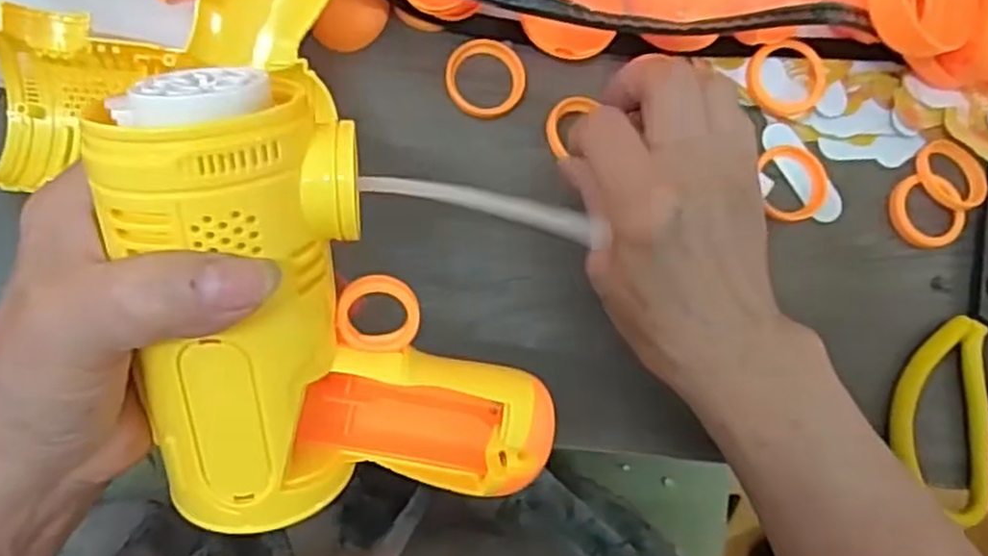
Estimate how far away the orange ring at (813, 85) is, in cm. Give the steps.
Edge pixels: (745, 79), (828, 79)
Physical span ≈ 3.9 cm
Apparent span = 828 - 745 = 83 px
Focal length ≈ 760 px
Depth = focal length × physical span / apparent span = 760 × 3.9 / 83 = 35.7 cm
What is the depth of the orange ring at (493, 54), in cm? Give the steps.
Edge pixels: (444, 79), (527, 79)
Physical span ≈ 3.7 cm
Apparent span = 527 - 444 = 83 px
Depth = focal length × physical span / apparent span = 760 × 3.7 / 83 = 33.9 cm
